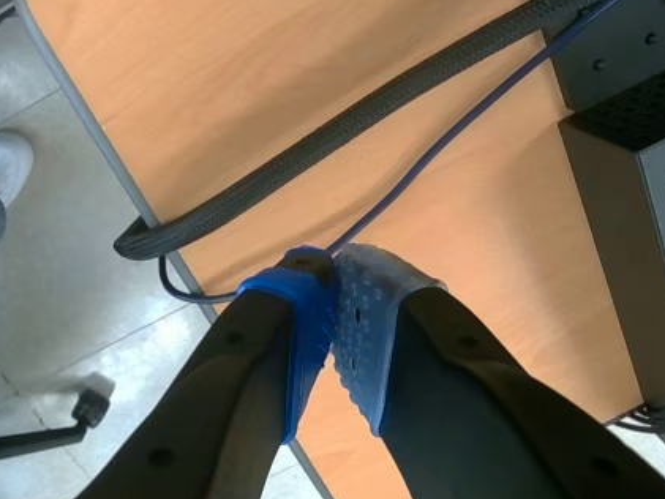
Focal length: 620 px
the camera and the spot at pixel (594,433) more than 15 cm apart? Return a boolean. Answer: false
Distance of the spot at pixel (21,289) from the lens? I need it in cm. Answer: 108.4 cm
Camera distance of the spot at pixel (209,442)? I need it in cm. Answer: 7.1 cm
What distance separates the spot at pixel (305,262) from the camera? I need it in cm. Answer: 12.4 cm
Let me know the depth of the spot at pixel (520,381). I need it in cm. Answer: 8.4 cm
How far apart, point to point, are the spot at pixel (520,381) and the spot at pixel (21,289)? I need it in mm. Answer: 1164 mm
